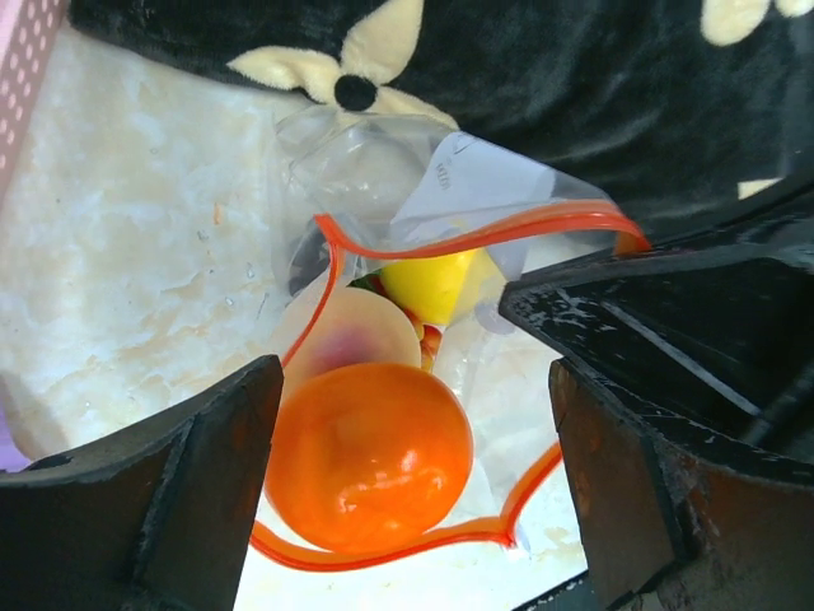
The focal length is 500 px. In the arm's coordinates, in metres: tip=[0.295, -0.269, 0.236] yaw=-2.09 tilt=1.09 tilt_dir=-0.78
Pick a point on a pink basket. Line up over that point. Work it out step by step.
Pink basket: pixel (32, 54)
Spot straight below the gripper: (367, 373)
Offset right in the image ≈ -0.152 m
Offset up in the image ≈ 0.179 m
Image right, in the arm's axes = (cos(yaw), sin(yaw)) = (cos(-2.09), sin(-2.09)) = (-0.496, -0.868)
Image up, in the arm's axes = (-sin(yaw), cos(yaw)) = (0.868, -0.496)
Move = offset right × image right + offset up × image up = -0.152 × (-0.496, -0.868) + 0.179 × (0.868, -0.496) = (0.231, 0.043) m
Goal = tip + move = (0.295, -0.269) + (0.231, 0.043) = (0.526, -0.226) m
Length of the move = √(0.231² + 0.043²) = 0.235 m
Already lined up (within 0.02 m)? 0.235 ≥ 0.02, so no
